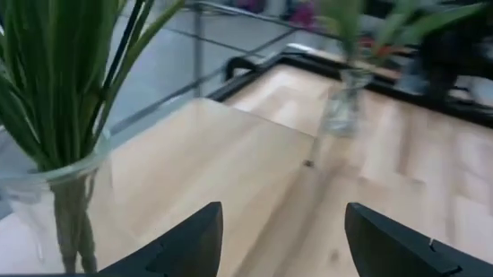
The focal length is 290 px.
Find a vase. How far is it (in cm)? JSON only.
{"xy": [342, 112], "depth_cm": 52.4}
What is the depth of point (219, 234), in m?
0.097
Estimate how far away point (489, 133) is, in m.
0.616
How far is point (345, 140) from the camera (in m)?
0.514
